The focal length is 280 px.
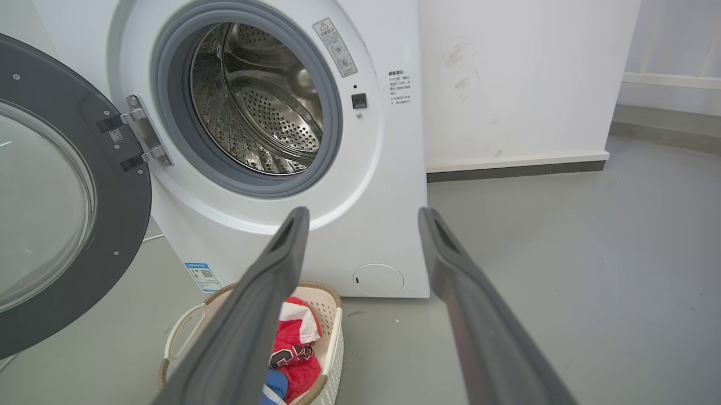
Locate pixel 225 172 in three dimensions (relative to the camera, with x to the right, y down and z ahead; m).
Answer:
(-0.277, -0.054, 0.578)

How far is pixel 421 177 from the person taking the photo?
478 mm

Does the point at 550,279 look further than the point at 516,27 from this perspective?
No

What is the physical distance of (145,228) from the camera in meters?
0.532

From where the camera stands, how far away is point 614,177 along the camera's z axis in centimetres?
97.2

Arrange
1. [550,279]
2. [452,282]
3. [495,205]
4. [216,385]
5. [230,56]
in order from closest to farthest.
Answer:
[216,385] → [452,282] → [550,279] → [230,56] → [495,205]

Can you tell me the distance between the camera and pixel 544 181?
1.027 m

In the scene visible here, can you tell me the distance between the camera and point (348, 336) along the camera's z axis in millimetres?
629

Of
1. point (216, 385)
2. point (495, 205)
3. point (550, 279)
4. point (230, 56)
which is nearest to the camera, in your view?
point (216, 385)

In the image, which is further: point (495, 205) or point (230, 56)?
point (495, 205)

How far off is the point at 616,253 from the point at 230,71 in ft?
3.914

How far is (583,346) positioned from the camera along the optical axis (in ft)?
1.737

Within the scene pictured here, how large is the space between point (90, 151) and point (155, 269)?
0.667 meters

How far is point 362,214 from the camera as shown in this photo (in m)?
0.538

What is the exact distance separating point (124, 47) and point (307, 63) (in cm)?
32.5

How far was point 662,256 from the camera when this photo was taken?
0.664m

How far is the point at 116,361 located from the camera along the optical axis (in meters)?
0.660

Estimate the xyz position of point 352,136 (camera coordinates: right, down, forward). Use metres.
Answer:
(-0.010, -0.107, 0.478)

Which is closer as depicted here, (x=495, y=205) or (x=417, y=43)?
(x=417, y=43)

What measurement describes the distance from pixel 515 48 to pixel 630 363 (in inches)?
34.66

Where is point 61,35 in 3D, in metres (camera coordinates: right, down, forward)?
(-0.498, -0.275, 0.434)

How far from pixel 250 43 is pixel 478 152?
856mm

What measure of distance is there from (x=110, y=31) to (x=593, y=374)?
1029mm
